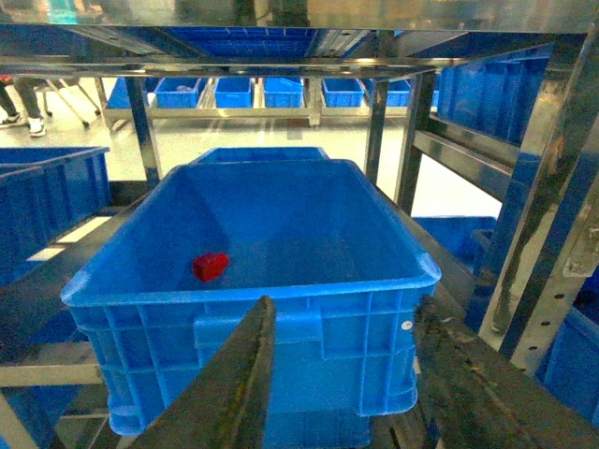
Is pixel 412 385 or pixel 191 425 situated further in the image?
pixel 412 385

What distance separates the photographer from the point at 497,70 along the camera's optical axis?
798 millimetres

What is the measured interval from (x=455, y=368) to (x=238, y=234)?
0.682 m

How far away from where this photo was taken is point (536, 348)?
1.772 ft

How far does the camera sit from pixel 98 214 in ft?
3.548

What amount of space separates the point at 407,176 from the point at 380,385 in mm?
827

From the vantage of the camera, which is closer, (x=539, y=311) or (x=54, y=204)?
(x=539, y=311)

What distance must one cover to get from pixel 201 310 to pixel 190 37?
408 mm

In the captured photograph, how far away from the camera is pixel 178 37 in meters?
0.502

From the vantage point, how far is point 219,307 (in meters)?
0.304

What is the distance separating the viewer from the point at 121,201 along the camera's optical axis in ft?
3.732

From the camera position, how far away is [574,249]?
448 millimetres

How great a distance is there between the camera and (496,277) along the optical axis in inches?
17.19

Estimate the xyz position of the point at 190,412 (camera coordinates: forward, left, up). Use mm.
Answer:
(62, 19, -30)

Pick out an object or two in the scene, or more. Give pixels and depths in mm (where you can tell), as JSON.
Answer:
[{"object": "red block", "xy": [211, 267], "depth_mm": 620}, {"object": "crate", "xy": [281, 309]}]

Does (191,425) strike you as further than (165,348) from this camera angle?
No

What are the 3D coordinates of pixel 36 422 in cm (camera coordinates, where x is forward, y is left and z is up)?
(56.0, 39.6, -27.8)

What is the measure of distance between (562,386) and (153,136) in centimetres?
108.6
